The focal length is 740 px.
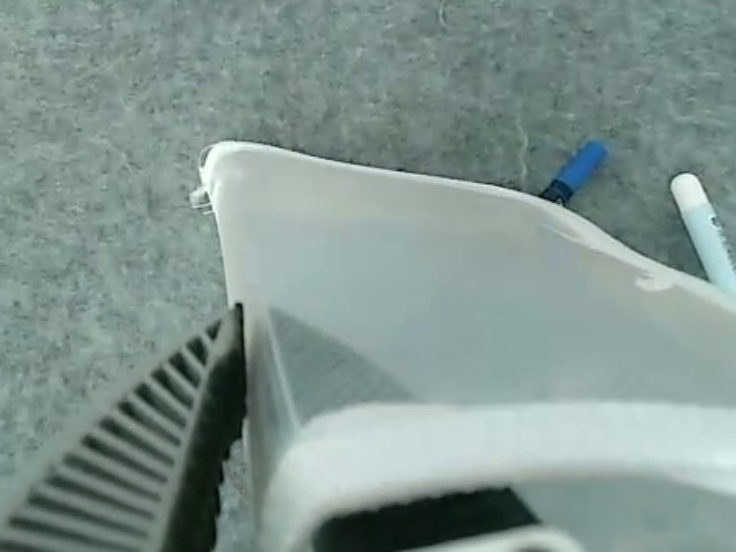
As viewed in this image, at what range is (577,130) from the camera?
30.6 centimetres

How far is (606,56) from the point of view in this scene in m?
0.31

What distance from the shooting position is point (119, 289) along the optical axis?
279 mm

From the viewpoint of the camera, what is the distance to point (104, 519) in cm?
8.5

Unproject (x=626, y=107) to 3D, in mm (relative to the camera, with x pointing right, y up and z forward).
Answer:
(105, 69, 309)

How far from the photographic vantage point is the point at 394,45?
30.7 centimetres

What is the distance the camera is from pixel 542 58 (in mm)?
311

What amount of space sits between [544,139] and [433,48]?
59 millimetres

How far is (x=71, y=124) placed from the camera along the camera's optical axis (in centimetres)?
28.9

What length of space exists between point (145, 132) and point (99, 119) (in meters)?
0.02

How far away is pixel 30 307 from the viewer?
27.5 centimetres

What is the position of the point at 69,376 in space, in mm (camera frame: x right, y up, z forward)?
(-111, -37, 272)

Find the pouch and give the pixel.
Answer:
(458,277)

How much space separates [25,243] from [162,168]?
0.06m

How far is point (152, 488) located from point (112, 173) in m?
0.22
